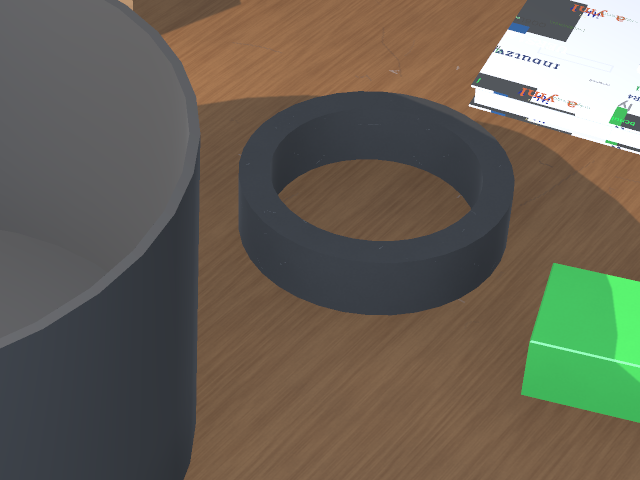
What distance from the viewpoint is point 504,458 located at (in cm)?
51.5

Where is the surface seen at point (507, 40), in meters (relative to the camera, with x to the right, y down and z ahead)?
(0.077, -0.082, 0.675)

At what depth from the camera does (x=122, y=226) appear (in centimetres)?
54.8

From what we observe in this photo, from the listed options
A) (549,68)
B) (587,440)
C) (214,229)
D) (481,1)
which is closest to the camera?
(587,440)

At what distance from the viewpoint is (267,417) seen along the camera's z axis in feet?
1.722

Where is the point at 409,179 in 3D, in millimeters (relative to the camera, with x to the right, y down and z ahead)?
(34, -23, 620)

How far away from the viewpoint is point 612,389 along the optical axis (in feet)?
1.714

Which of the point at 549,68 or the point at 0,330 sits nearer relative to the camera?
the point at 0,330

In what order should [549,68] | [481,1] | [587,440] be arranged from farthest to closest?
[481,1] → [549,68] → [587,440]

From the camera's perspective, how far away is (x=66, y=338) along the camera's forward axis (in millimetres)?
396

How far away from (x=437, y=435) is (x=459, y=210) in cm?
11.4

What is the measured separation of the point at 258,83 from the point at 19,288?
152 millimetres

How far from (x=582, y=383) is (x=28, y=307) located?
0.611ft

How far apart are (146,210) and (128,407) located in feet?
0.351

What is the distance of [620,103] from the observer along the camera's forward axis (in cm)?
64.4

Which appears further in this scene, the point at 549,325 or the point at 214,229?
the point at 214,229

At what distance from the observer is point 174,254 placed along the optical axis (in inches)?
16.93

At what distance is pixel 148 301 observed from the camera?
1.386 feet

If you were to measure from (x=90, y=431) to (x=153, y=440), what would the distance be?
38 mm

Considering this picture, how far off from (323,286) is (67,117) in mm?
103

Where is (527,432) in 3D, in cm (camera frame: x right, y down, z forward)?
(6.6, 6.1, 52.4)

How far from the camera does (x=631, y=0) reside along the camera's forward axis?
0.702 m
